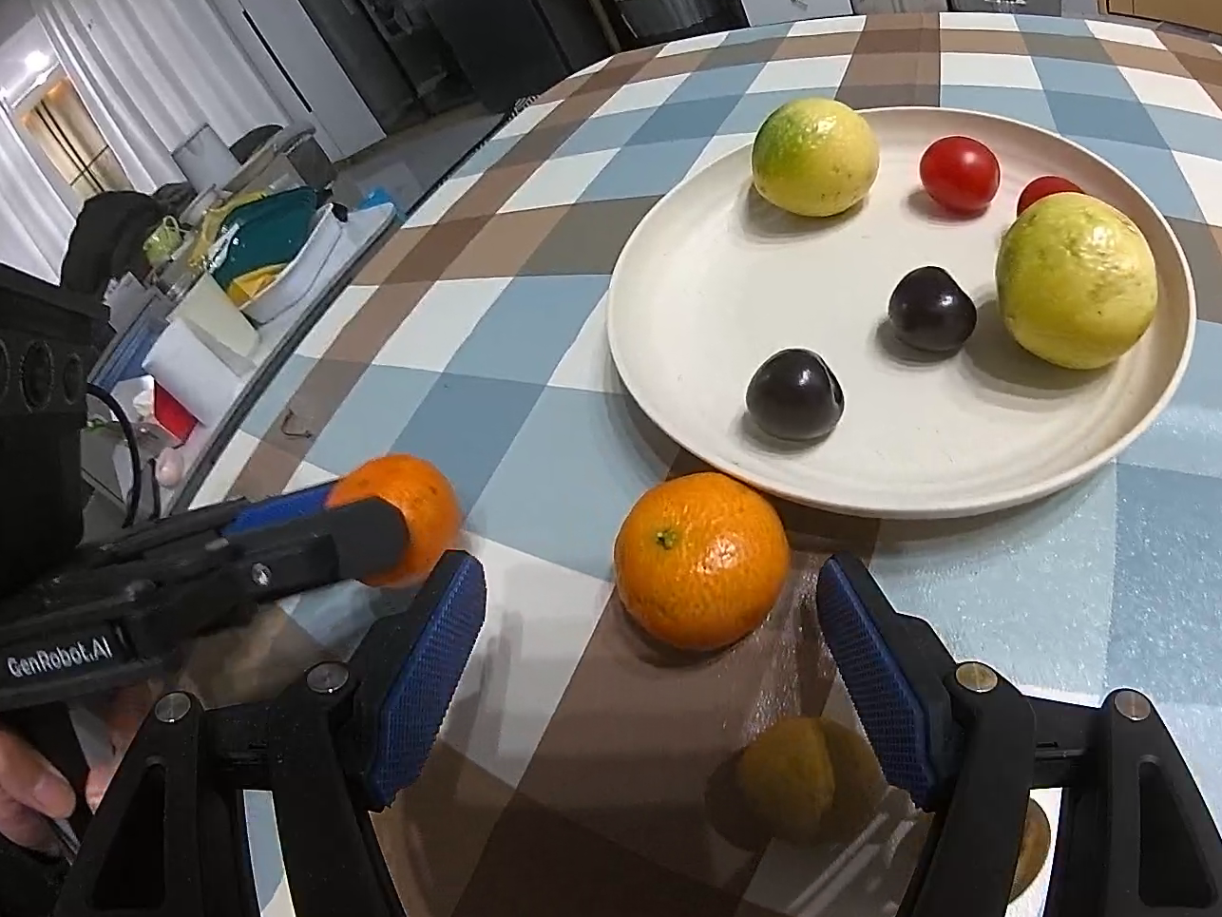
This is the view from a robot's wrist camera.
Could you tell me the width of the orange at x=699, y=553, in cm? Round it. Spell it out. Four centimetres.
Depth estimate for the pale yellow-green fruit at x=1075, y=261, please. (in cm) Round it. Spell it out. Eleven centimetres.
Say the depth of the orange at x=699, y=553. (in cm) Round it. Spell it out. Twelve centimetres.
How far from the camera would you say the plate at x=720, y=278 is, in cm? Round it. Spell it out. Twenty-two centimetres.
